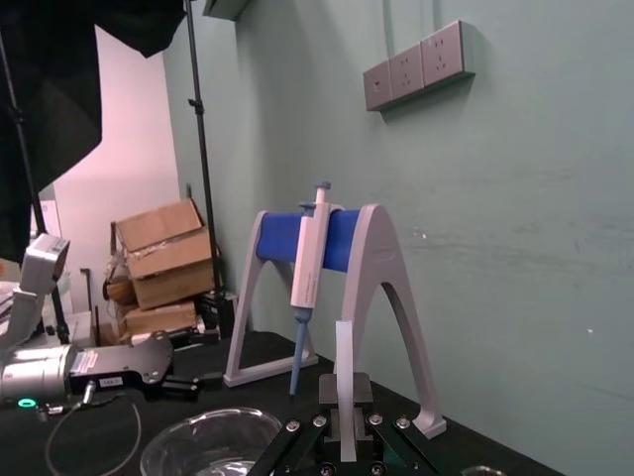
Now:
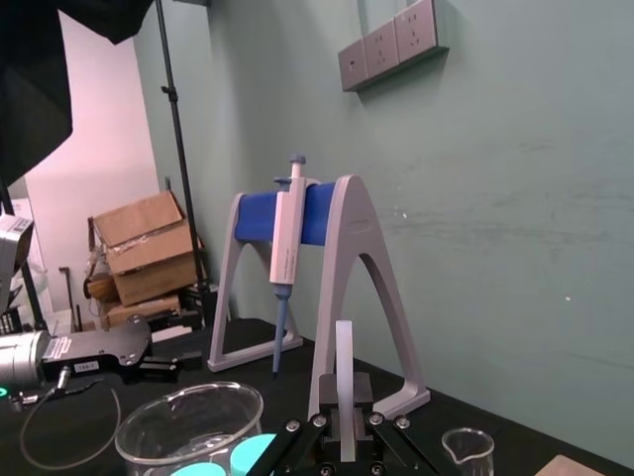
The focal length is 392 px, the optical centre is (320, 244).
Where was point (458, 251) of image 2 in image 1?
[477, 275]
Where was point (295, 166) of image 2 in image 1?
[320, 191]
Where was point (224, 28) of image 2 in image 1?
[251, 43]
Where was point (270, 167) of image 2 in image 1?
[292, 181]
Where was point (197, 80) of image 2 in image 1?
[222, 92]
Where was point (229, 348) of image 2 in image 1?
[245, 363]
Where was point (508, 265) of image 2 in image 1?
[529, 292]
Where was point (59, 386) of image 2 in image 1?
[85, 400]
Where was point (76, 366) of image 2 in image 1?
[101, 381]
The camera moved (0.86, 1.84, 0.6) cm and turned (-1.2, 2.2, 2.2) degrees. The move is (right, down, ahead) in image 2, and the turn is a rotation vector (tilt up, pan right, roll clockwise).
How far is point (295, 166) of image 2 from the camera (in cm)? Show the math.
Same point in image 1: (320, 191)
Lens distortion: small
Corrected for the turn = (320, 191) rotated by (1.2, -2.2, -2.2) degrees = (303, 183)
Parallax in y = 183 - 166 = 17 px
Pixels from centre = 183 - 244 = -61 px
Depth = (focal length · move down - pixels from centre · move ahead) / parallax = (392 · 1.84 - (-61) · 0.6) / 17 = (721.28 - (-36.6)) / 17 = 757.88 / 17 = 44.6 cm
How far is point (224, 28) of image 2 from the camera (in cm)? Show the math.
Same point in image 1: (251, 43)
Lens distortion: small
Corrected for the turn = (251, 43) rotated by (1.2, -2.2, -2.2) degrees = (227, 34)
Parallax in y = 34 - 28 = 6 px, too small to triangulate
Depth by eye ≈ 136.9 cm
